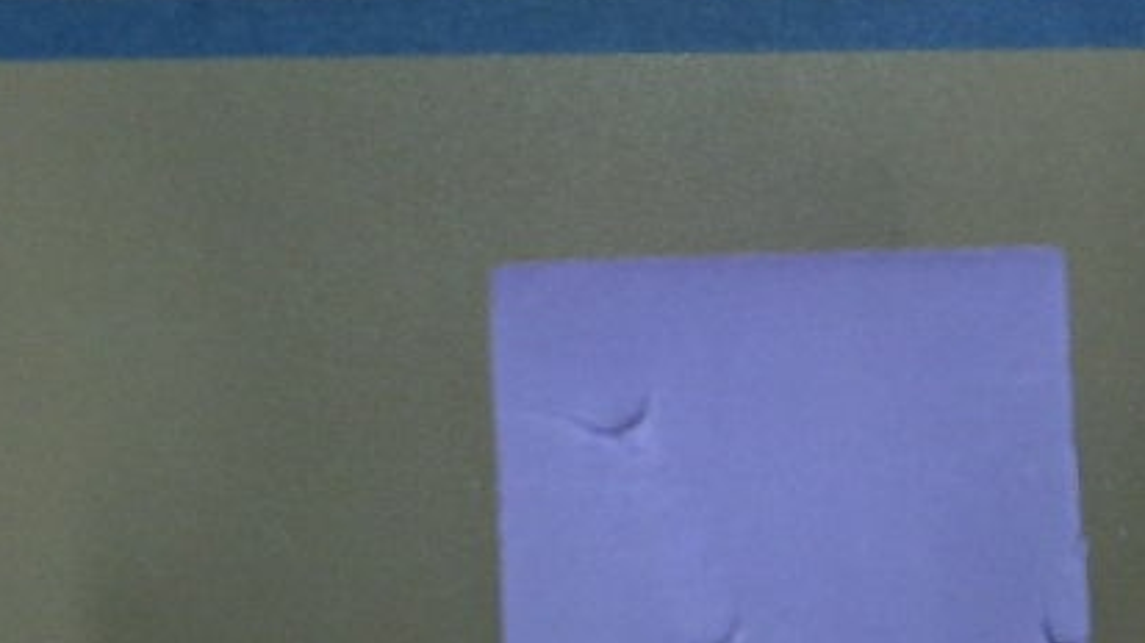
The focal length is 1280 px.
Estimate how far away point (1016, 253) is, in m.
0.135
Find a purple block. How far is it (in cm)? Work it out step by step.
Pixel: (791, 550)
Edge pixels: (504, 558), (1080, 530)
Span in pixels = √((1080 - 504)² + (558 - 530)²) = 577 px
Physical span ≈ 6.0 cm
Distance = focal length · physical span / span in pixels = 1280 · 6.0 / 577 = 13.3 cm
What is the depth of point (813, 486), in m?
0.133
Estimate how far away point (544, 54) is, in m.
0.194
